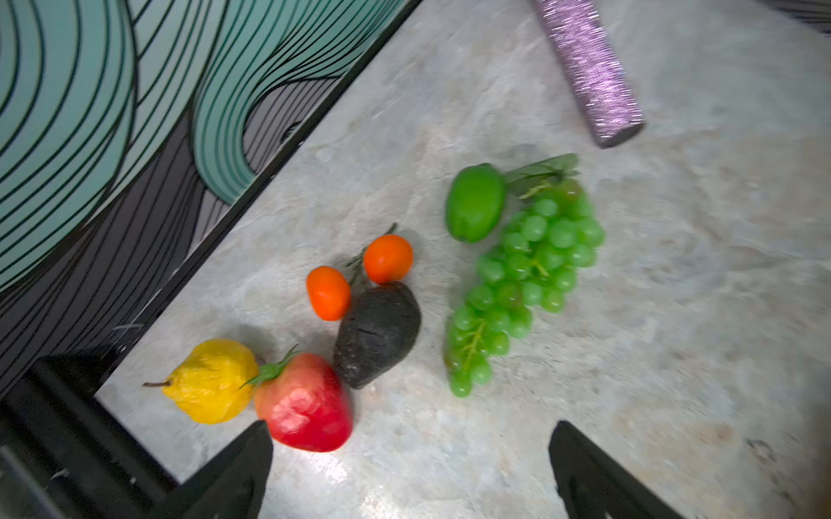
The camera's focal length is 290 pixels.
Query: If the image is given a quarter turn clockwise, would the strawberry at (301,398) end up below or above the sparkly purple microphone?
1) above 2) below
Result: 1)
Query: After turning the image a quarter turn clockwise, would the sparkly purple microphone sit below or above the strawberry at (301,398)?
1) above 2) below
Result: 2)
Query: Viewed upside down, would the strawberry at (301,398) look higher in the photo than the sparkly purple microphone?
1) yes 2) no
Result: 1)
